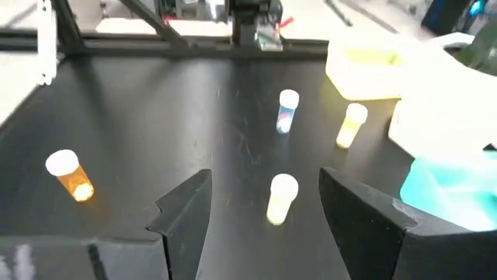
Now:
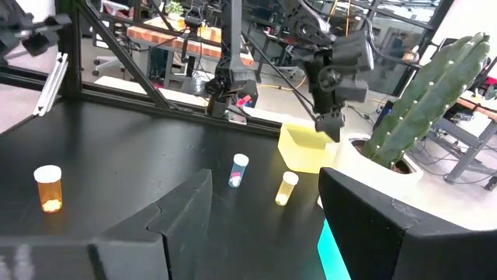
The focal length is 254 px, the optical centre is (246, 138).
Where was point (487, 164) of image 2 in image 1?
out of view
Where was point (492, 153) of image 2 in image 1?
out of view
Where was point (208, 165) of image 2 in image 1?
[248, 110]
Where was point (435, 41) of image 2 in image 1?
out of view
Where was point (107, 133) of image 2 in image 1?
[124, 91]
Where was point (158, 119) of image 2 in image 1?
[178, 62]
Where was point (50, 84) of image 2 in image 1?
[45, 43]
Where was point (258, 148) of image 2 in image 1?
[304, 78]
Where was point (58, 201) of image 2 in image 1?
[88, 185]
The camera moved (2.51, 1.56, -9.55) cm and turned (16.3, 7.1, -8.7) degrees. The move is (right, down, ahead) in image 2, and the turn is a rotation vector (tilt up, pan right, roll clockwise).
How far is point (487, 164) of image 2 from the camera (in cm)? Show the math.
Same point in image 1: out of view, so can't triangulate
Depth ≈ 282.1 cm
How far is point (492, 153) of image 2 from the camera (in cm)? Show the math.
Same point in image 1: out of view, so can't triangulate
Depth ≈ 308.1 cm
